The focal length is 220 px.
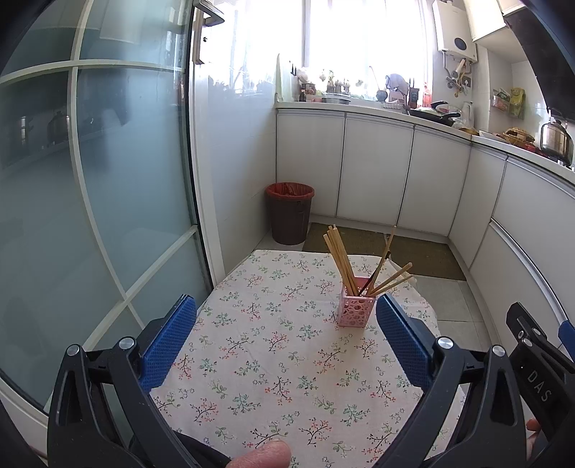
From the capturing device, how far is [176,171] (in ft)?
1.350

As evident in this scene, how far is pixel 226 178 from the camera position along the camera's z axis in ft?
2.655

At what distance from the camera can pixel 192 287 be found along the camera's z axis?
1.708 feet

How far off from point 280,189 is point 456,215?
3.786 ft

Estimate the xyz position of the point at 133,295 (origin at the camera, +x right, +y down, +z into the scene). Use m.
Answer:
(-0.271, 0.107, 0.312)

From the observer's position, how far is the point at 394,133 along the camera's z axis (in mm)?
1049

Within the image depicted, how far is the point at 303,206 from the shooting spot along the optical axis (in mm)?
1154

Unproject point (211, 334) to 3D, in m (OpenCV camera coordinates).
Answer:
(-0.173, 0.227, 0.450)

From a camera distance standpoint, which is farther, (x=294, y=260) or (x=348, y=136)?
(x=348, y=136)

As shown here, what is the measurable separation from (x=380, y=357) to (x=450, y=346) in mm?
435

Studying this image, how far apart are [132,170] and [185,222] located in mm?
204

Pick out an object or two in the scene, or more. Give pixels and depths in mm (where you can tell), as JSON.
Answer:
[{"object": "brown bin", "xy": [290, 212], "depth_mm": 1157}, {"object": "frosted glass door", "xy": [97, 202]}, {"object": "floral tablecloth", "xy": [273, 360], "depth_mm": 405}, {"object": "pink perforated holder", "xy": [356, 310], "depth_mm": 452}]

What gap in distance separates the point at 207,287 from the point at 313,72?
1769 mm

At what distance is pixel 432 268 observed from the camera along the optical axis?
3.510 feet

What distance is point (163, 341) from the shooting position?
7.3 centimetres

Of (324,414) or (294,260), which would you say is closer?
(324,414)

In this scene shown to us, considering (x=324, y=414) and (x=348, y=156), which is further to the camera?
(x=348, y=156)

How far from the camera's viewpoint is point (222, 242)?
87.3cm
